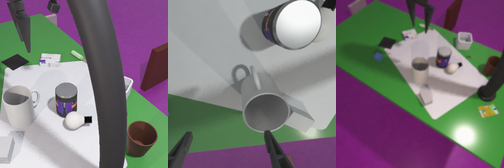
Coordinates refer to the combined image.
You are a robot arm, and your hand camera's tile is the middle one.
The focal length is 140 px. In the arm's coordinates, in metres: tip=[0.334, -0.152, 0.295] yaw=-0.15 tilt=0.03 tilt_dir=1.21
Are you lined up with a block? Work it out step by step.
Block: pixel (299, 119)
Where the gripper would land: (233, 64)
Offset right in the image ≈ 0.168 m
Offset up in the image ≈ -0.140 m
Image right, in the arm's axes = (cos(yaw), sin(yaw)) = (cos(-0.15), sin(-0.15)) = (0.989, -0.149)
Image up, in the arm's axes = (-sin(yaw), cos(yaw)) = (0.149, 0.989)
Move = offset right × image right + offset up × image up = 0.168 × (0.989, -0.149) + (-0.140) × (0.149, 0.989) = (0.145, -0.163) m
Target = tip + move = (0.334, -0.152) + (0.145, -0.163) = (0.479, -0.315) m
Distance to move = √(0.145² + (-0.163)²) = 0.218 m
Lined up (within 0.02 m)? 0.218 ≥ 0.02, so no
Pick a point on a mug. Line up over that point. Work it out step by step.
Mug: pixel (264, 105)
Where the gripper would land: (233, 64)
Offset right in the image ≈ 0.077 m
Offset up in the image ≈ -0.105 m
Image right, in the arm's axes = (cos(yaw), sin(yaw)) = (cos(-0.15), sin(-0.15)) = (0.989, -0.149)
Image up, in the arm's axes = (-sin(yaw), cos(yaw)) = (0.149, 0.989)
Move = offset right × image right + offset up × image up = 0.077 × (0.989, -0.149) + (-0.105) × (0.149, 0.989) = (0.061, -0.115) m
Target = tip + move = (0.334, -0.152) + (0.061, -0.115) = (0.395, -0.267) m
Distance to move = √(0.061² + (-0.115)²) = 0.130 m
Lined up before the move (within 0.02 m)? 0.130 ≥ 0.02, so no
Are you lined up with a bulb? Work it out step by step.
Bulb: pixel (327, 19)
Where the gripper would land: (233, 64)
Offset right in the image ≈ 0.175 m
Offset up in the image ≈ 0.095 m
Image right, in the arm's axes = (cos(yaw), sin(yaw)) = (cos(-0.15), sin(-0.15)) = (0.989, -0.149)
Image up, in the arm's axes = (-sin(yaw), cos(yaw)) = (0.149, 0.989)
Move = offset right × image right + offset up × image up = 0.175 × (0.989, -0.149) + 0.095 × (0.149, 0.989) = (0.187, 0.068) m
Target = tip + move = (0.334, -0.152) + (0.187, 0.068) = (0.521, -0.084) m
Distance to move = √(0.187² + 0.068²) = 0.199 m
Lined up (within 0.02 m)? 0.199 ≥ 0.02, so no
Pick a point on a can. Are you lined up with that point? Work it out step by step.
Can: pixel (292, 24)
Where the gripper would land: (233, 64)
Offset right in the image ≈ 0.093 m
Offset up in the image ≈ 0.089 m
Image right, in the arm's axes = (cos(yaw), sin(yaw)) = (cos(-0.15), sin(-0.15)) = (0.989, -0.149)
Image up, in the arm's axes = (-sin(yaw), cos(yaw)) = (0.149, 0.989)
Move = offset right × image right + offset up × image up = 0.093 × (0.989, -0.149) + 0.089 × (0.149, 0.989) = (0.105, 0.074) m
Target = tip + move = (0.334, -0.152) + (0.105, 0.074) = (0.439, -0.078) m
Distance to move = √(0.105² + 0.074²) = 0.128 m
Lined up (within 0.02 m)? 0.128 ≥ 0.02, so no
